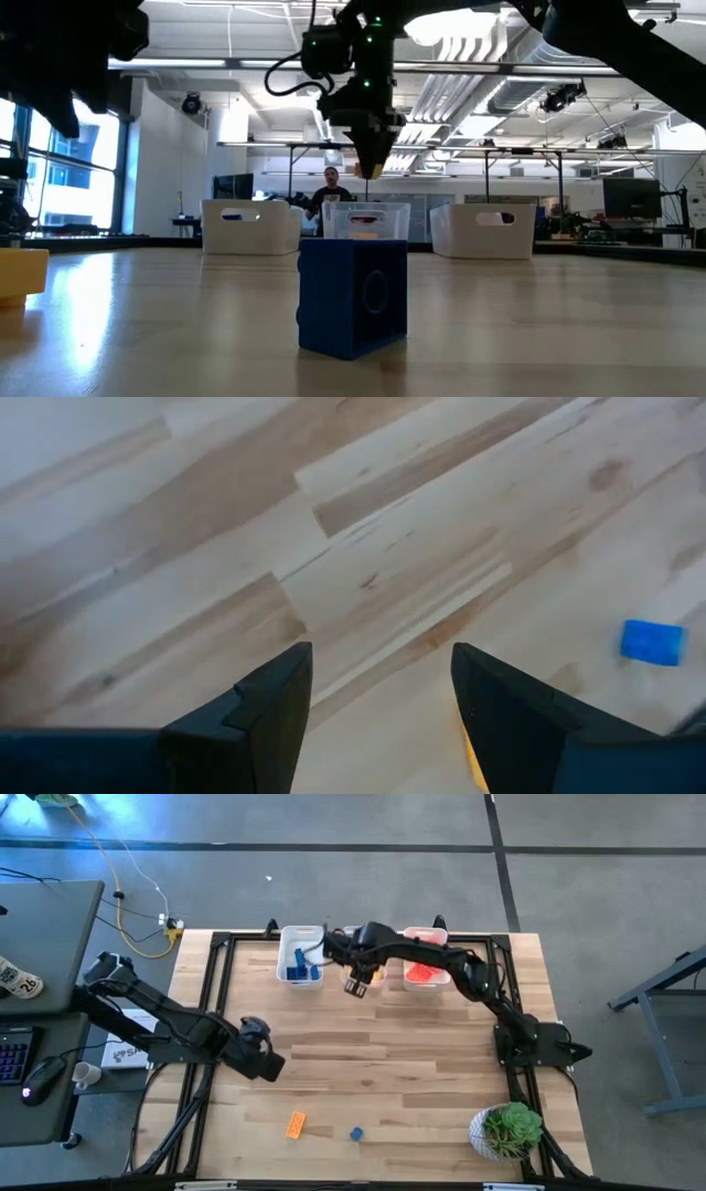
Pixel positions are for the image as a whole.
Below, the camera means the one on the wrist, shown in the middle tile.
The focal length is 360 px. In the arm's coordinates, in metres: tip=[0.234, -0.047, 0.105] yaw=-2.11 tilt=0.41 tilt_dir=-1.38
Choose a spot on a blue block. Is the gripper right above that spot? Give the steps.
Blue block: at (650, 642)
Spot straight below the gripper: (314, 615)
Error right in the image ≈ 0.264 m
Error up in the image ≈ -0.031 m
Image right, in the arm's axes = (cos(yaw), sin(yaw)) = (cos(-2.11), sin(-2.11)) = (-0.513, -0.858)
Image up, in the arm's axes = (-sin(yaw), cos(yaw)) = (0.858, -0.513)
Move = error right × image right + error up × image up = 0.264 × (-0.513, -0.858) + (-0.031) × (0.858, -0.513) = (-0.162, -0.211) m
New position = tip + move = (0.234, -0.047) + (-0.162, -0.211) = (0.072, -0.258) m
Distance to move = √((-0.162)² + (-0.211)²) = 0.266 m
Lined up (within 0.02 m)? 0.266 ≥ 0.02, so no
